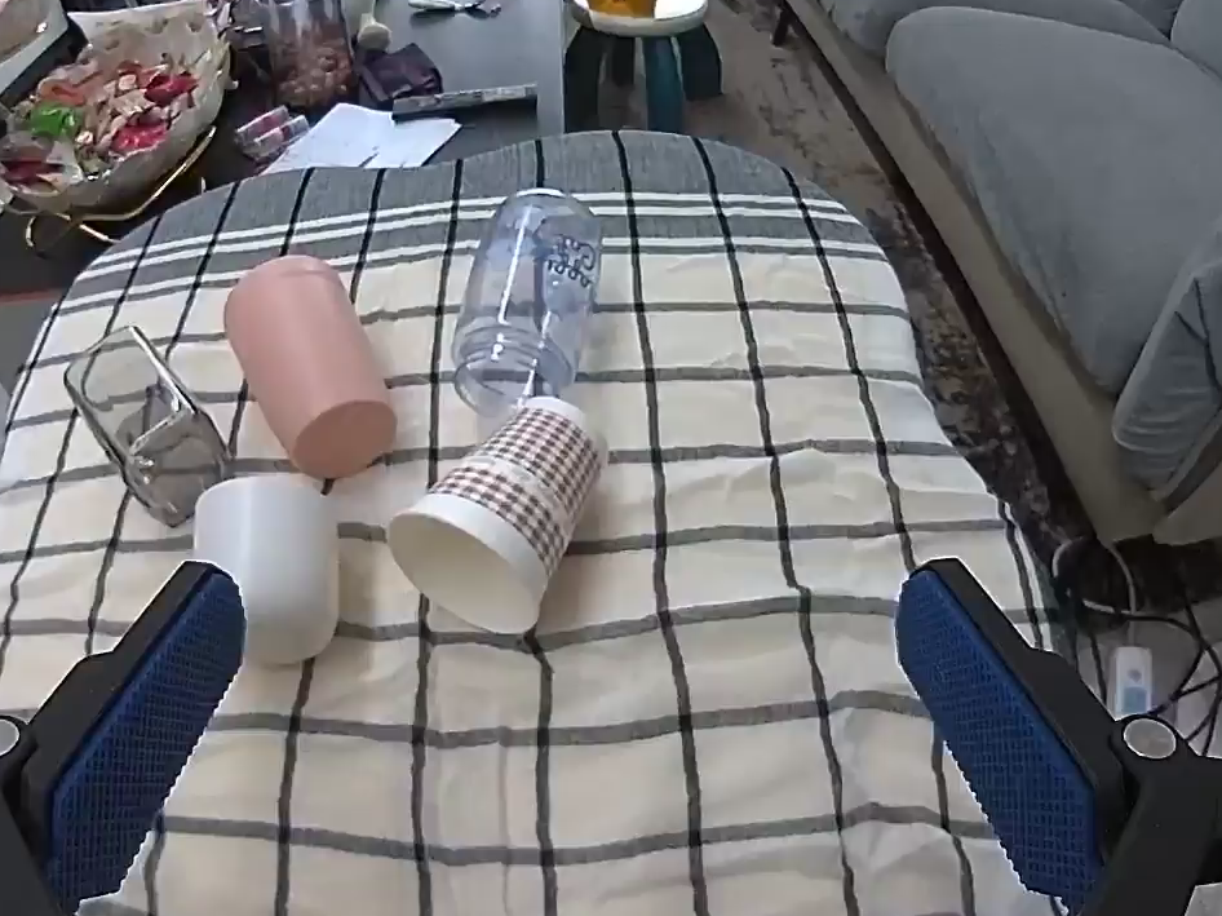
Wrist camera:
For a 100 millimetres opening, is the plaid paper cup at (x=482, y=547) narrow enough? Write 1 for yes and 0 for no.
1
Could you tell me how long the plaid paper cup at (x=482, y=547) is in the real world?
Measured along its longest side, the plaid paper cup at (x=482, y=547) is about 104 millimetres.
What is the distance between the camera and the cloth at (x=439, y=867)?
The camera sees the cloth at (x=439, y=867) at a depth of 262 millimetres.
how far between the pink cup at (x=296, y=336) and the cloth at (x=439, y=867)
The real-world distance between the pink cup at (x=296, y=336) and the cloth at (x=439, y=867) is approximately 260 millimetres.
